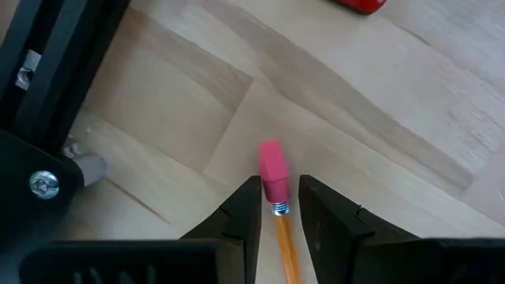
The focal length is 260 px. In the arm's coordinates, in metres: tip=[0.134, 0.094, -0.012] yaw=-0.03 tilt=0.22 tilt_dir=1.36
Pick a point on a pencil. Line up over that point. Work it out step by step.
Pencil: pixel (278, 207)
Where the gripper would land: (278, 188)
Gap right in the image ≈ 0.000 m
Gap up in the image ≈ -0.008 m
Image right, in the arm's axes = (cos(yaw), sin(yaw)) = (cos(-0.03), sin(-0.03)) = (1.000, -0.030)
Image up, in the arm's axes = (-sin(yaw), cos(yaw)) = (0.030, 1.000)
Move = gap right * image right + gap up * image up = 0.000 * (1.000, -0.030) + (-0.008) * (0.030, 1.000) = (0.000, -0.008) m
New position = tip + move = (0.134, 0.094) + (0.000, -0.008) = (0.134, 0.086) m
Length of the move = sqrt(0.000^2 + (-0.008)^2) = 0.008 m
Lined up before the move (within 0.02 m)? 0.008 < 0.02, so yes
